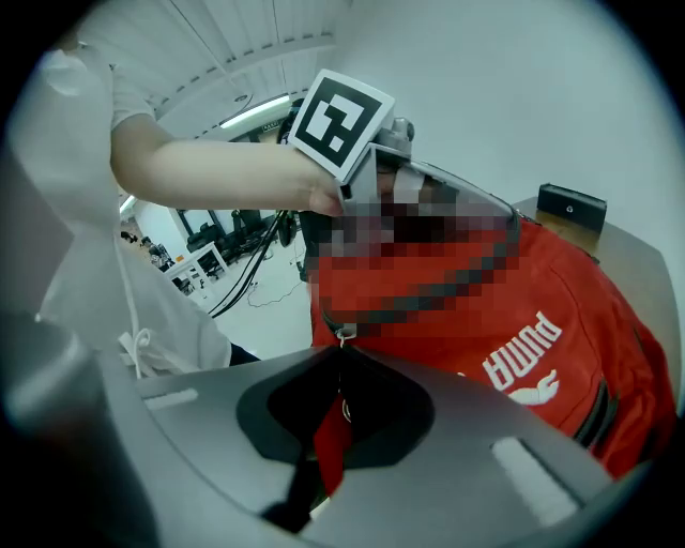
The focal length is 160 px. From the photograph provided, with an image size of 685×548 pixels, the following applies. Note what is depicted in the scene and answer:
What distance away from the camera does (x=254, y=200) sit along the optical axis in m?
0.14

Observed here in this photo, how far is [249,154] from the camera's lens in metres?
0.12

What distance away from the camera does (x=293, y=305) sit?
156.1cm

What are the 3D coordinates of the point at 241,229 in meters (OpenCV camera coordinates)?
(-2.467, -0.982, 3.462)

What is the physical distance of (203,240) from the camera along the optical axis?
3.22 metres

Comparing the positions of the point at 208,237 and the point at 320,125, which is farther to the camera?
the point at 208,237

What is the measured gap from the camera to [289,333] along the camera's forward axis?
4.267 ft

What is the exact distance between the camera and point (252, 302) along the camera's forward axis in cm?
175.0

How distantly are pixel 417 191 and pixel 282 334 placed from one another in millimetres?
1477

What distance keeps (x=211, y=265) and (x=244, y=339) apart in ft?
8.67

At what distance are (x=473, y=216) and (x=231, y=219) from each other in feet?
15.11

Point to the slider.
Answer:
(344, 338)

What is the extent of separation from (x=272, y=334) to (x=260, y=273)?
1.20 metres

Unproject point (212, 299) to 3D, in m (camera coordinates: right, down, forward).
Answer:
(-2.127, 0.468, 2.183)

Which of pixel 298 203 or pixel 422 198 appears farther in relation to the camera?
pixel 298 203

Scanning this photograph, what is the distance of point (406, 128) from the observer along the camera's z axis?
112 mm

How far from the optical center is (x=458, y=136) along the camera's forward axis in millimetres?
673
